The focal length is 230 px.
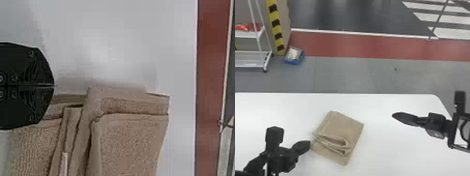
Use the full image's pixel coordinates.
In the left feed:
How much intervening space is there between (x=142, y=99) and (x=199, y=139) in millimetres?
2925

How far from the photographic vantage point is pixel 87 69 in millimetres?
254

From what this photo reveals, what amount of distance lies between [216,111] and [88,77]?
3256 millimetres

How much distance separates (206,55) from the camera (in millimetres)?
2439

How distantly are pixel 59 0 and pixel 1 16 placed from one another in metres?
0.054

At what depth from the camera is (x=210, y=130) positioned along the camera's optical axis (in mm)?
3191

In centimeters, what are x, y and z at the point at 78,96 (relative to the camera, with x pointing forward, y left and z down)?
(24.7, 4.2, 1.0)

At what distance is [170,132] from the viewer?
43.4 cm

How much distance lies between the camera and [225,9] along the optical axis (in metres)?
2.504

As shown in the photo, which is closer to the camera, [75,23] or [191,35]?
[75,23]

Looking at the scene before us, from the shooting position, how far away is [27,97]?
15.8cm

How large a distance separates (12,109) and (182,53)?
315mm

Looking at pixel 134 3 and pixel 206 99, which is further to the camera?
pixel 206 99

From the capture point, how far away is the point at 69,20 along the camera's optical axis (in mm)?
222

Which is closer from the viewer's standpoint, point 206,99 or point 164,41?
point 164,41

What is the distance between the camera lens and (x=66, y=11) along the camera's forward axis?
21.7 cm

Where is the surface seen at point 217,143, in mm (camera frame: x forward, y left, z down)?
(3589, -1647, 908)

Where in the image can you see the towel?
(126,154)
